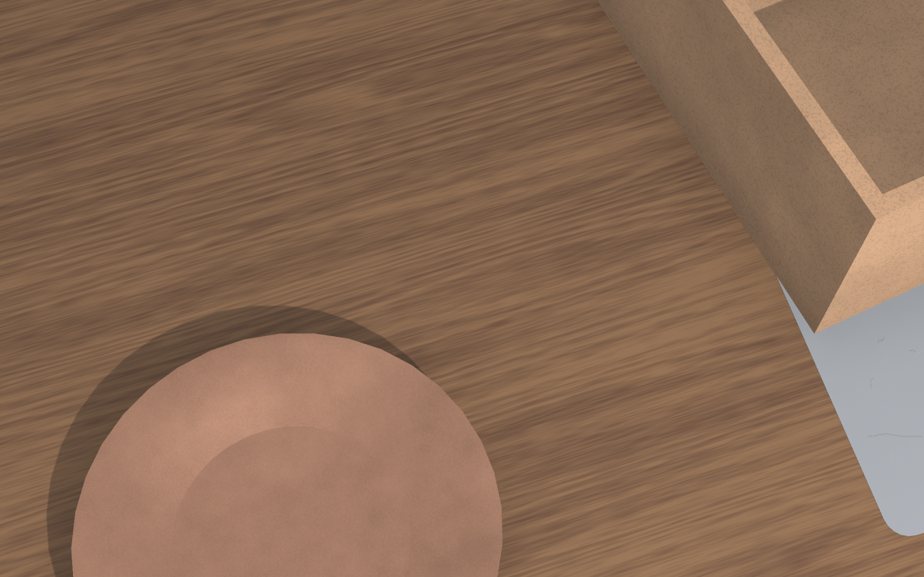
the spot at pixel (x=784, y=19) rearward offset from the spot at pixel (x=163, y=415): 12.6 cm
the spot at pixel (x=613, y=104) rearward offset from the spot at pixel (x=774, y=555): 11.6 cm
depth to the spot at pixel (x=160, y=531): 67.7 cm
the spot at pixel (x=678, y=189) distance from lens: 77.1 cm
measured distance the spot at pixel (x=678, y=189) to the spot at pixel (x=613, y=104): 6.4 cm
the spot at pixel (x=413, y=385) depth: 69.8 cm
